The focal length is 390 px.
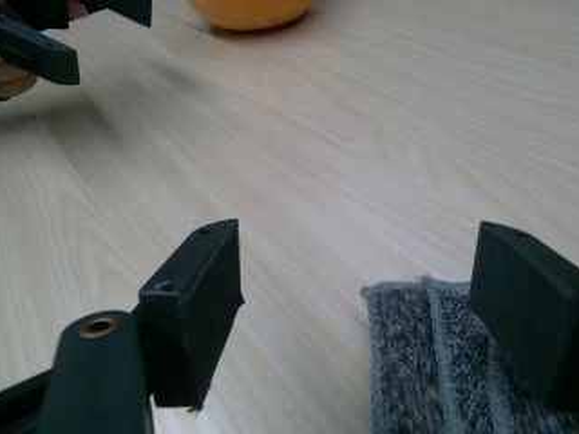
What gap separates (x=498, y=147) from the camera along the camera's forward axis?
226mm

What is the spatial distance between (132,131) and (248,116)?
0.090m

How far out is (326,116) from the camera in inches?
10.95

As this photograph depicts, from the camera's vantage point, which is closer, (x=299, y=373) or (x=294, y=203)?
(x=299, y=373)

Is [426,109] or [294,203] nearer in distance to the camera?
[294,203]

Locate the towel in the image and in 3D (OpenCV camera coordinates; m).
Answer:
(429,360), at (0.050, 0.051, 0.136)

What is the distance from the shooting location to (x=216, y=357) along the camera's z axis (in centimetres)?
8.2

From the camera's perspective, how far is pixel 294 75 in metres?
0.329

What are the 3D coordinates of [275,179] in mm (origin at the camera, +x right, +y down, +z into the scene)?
(-8, -23, 240)

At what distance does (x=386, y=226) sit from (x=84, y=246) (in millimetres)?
167

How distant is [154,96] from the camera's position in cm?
34.2

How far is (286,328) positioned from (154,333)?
0.108 m

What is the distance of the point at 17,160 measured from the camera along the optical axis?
306 mm

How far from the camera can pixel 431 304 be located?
0.471 feet

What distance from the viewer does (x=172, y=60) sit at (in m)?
0.389

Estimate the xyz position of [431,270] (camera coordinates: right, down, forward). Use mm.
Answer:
(66, 25, 178)

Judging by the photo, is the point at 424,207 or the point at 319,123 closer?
the point at 424,207

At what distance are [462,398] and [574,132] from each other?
18.7 centimetres
